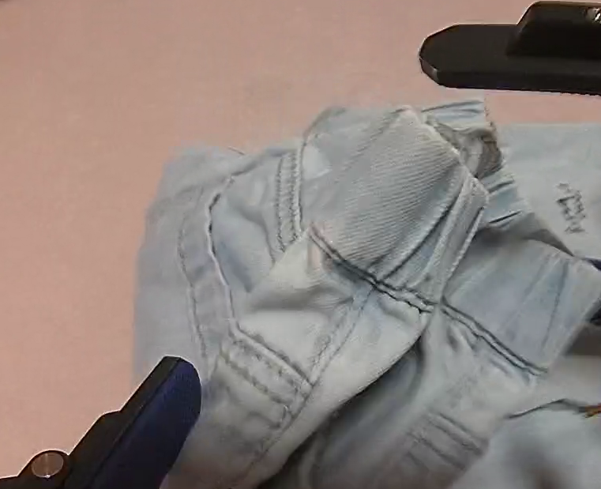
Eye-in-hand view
Question: Compute the depth of the point at (516,99) in camera coordinates.
1) 97.4 centimetres 2) 28.0 centimetres 3) 52.2 centimetres 4) 181.6 centimetres
Answer: 2

Question: More than 30 centimetres between the camera and the point at (193,400)?
1) Yes 2) No
Answer: 2

Question: Say the depth of the point at (62,50).
1) 8.8 centimetres 2) 32.9 centimetres 3) 17.0 centimetres
Answer: 2

Question: If you measured straight from the point at (516,99) to the point at (208,107) with a ruler, what would you get?
1) 19.1 centimetres 2) 26.7 centimetres
Answer: 1

Question: Could you estimate how far the point at (560,323) is from the camera?
1) 12.7 centimetres 2) 25.5 centimetres
Answer: 1

